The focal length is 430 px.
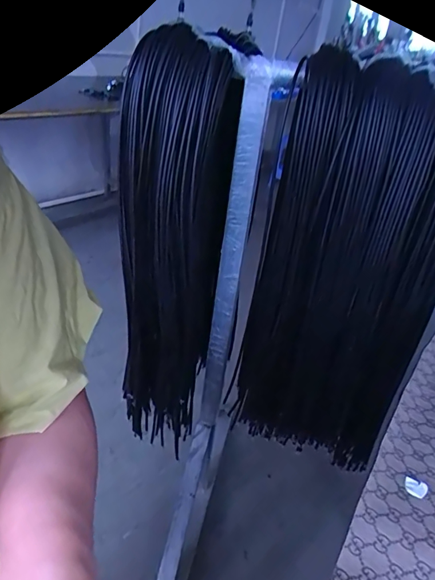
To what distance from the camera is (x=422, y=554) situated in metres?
0.327

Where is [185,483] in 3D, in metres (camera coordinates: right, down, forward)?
(-0.070, 0.416, 0.933)

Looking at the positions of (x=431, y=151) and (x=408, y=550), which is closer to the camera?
(x=408, y=550)

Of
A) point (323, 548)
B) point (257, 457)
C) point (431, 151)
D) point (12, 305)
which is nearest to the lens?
point (12, 305)

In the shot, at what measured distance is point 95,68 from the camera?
0.584 m

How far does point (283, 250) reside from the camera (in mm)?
660

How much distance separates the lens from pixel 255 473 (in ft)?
3.635

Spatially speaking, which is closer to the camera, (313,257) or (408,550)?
(408,550)

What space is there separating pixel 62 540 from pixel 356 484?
3.192 feet

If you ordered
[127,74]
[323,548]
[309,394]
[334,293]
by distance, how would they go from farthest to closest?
[323,548]
[309,394]
[334,293]
[127,74]

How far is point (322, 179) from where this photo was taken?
0.583 meters

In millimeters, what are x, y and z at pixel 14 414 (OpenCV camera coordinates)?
(-123, 76, 263)

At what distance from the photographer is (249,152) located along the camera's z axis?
65.0 cm

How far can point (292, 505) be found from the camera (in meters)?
1.068

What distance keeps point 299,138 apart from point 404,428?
0.381 m

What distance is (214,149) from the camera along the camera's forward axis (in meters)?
0.598

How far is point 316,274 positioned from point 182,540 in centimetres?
68.6

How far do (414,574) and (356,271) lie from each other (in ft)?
1.316

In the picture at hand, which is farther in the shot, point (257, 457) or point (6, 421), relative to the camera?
point (257, 457)

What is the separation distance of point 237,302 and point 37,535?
0.595 m

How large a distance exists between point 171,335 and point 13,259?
49.9 centimetres

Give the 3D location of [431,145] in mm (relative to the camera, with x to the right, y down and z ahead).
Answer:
(254, -172, 514)

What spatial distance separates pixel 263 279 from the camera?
72.3cm
